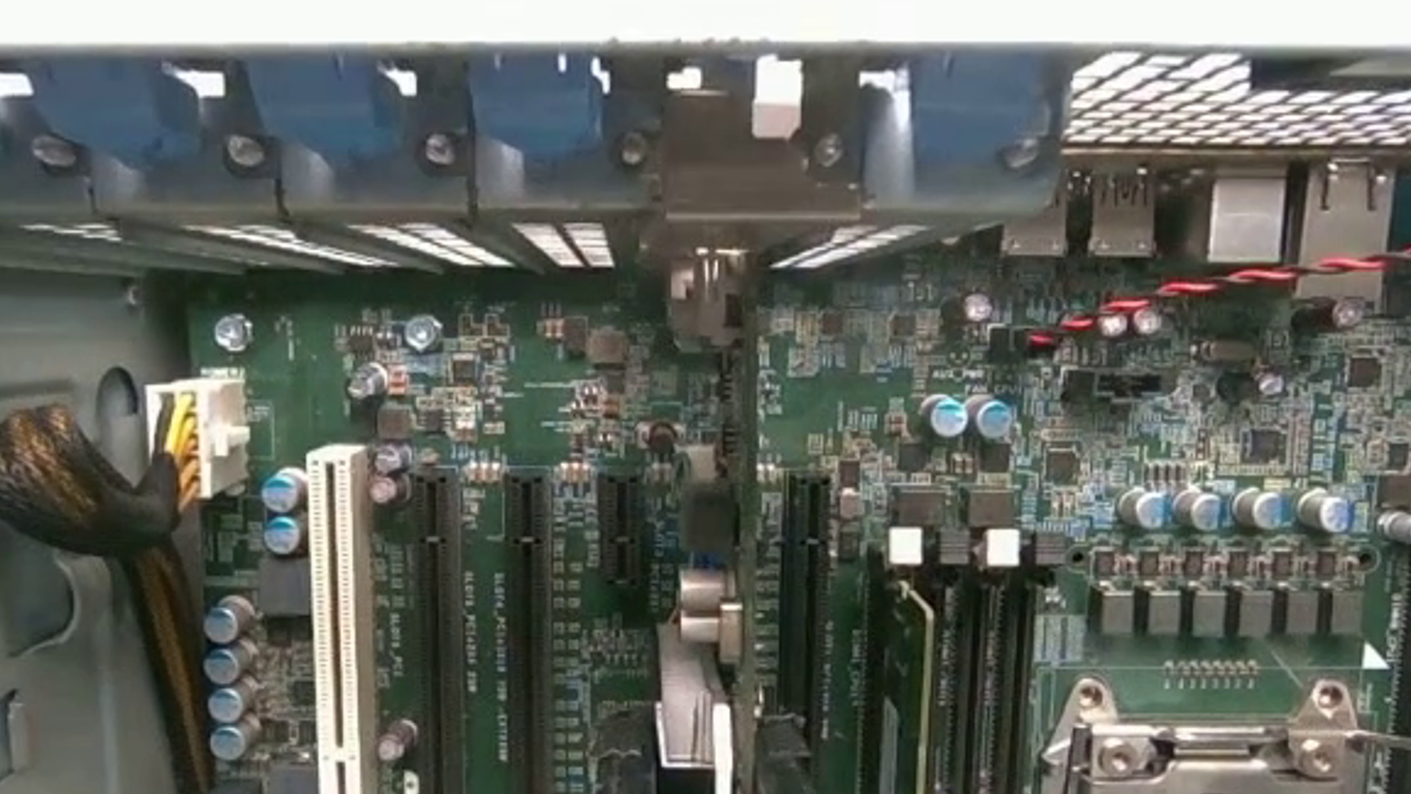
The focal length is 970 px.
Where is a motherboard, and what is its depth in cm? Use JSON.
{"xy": [1064, 574], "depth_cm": 21.8}
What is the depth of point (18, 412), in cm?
15.3
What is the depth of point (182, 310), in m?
0.213
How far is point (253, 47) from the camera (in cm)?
6.1
